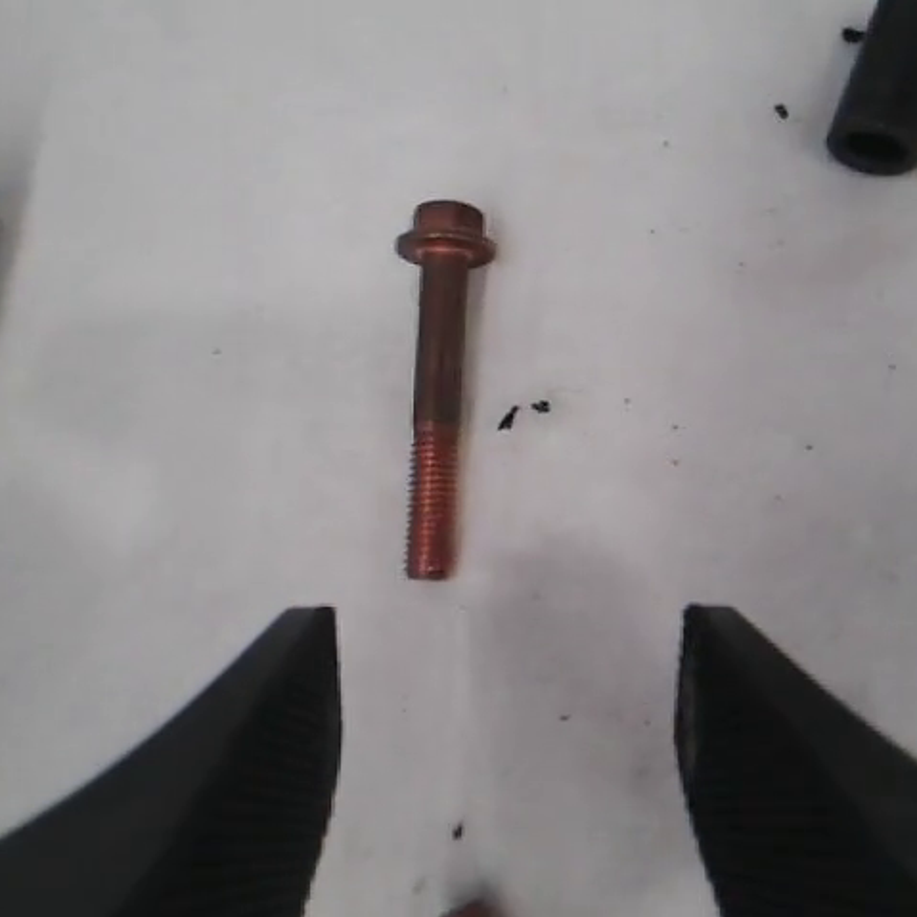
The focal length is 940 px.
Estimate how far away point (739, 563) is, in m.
0.176
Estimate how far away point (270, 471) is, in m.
0.198
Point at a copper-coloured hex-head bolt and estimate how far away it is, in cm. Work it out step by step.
Pixel: (448, 244)
Endpoints: (446, 201), (446, 577)
Size in pixels = 577 - 201 = 376 px
True size ~ 7.4 cm
Depth = focal length * true size / size in pixels = 940 * 7.4 / 376 = 18.5 cm
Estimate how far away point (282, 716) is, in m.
0.092
